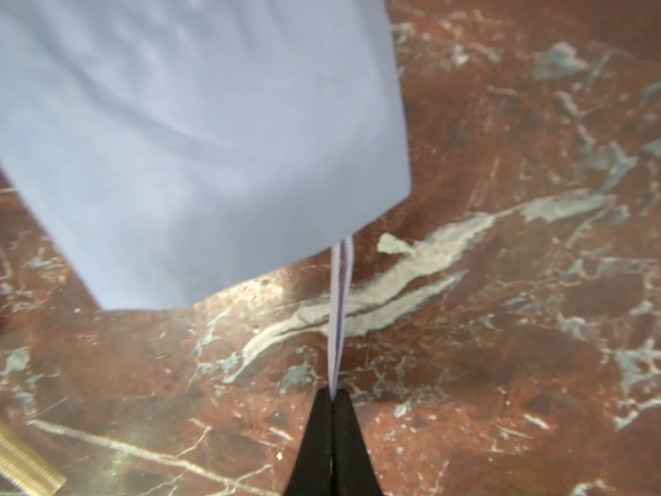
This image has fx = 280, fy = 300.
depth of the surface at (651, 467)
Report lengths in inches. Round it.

4 inches

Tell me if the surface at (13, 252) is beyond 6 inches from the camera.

no

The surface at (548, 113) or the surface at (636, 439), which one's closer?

the surface at (548, 113)

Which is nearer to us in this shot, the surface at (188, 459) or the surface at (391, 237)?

the surface at (391, 237)

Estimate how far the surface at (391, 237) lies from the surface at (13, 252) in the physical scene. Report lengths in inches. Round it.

5 inches

